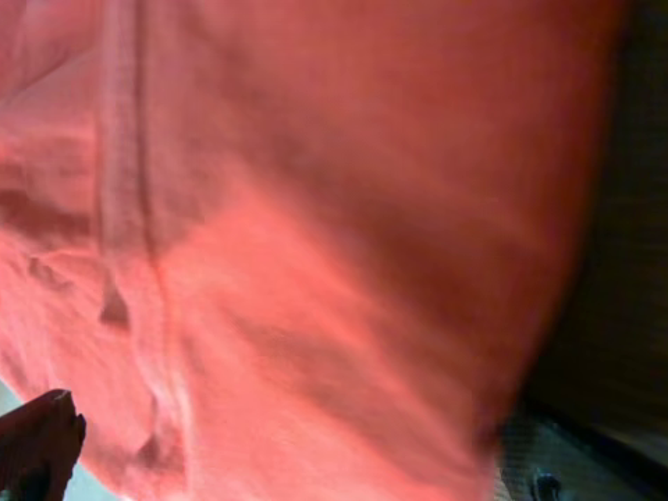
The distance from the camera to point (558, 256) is 9.0cm.
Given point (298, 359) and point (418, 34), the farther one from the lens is point (298, 359).
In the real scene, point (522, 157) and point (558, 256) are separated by 2.0cm, point to point.
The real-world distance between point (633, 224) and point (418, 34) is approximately 5.2cm.
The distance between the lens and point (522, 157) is 8.7cm.
